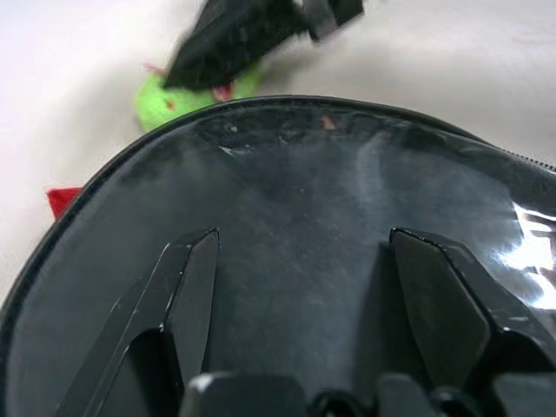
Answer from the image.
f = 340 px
Seen from the camera, the spot at (499,50) lies at a depth of 20.1 cm.
Of the spot at (152,98) and the spot at (293,70), the one in front from the camera's view is the spot at (152,98).
The camera sees the spot at (458,273) at a depth of 7.0 cm.
The spot at (297,366) appears at a camera distance of 9.1 cm.
The camera is separated from the spot at (407,126) by 14.0 cm.
Relative to the camera, the spot at (420,263) sits at a depth of 8.8 cm.
Measured in 3D, the distance from the spot at (407,126) to the spot at (458,273) is 8.6 cm.
